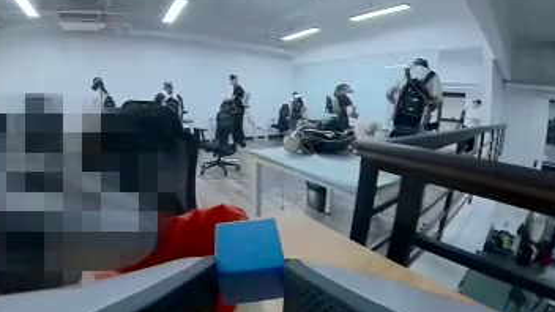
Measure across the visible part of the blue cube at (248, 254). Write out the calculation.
Real size ≈ 3.2 cm
Edge pixels: (244, 220), (254, 302)
Size in pixels = √((254 - 244)² + (302 - 220)²) = 83 px
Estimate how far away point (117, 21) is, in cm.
436.3
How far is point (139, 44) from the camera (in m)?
4.793
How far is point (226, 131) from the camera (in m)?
3.543
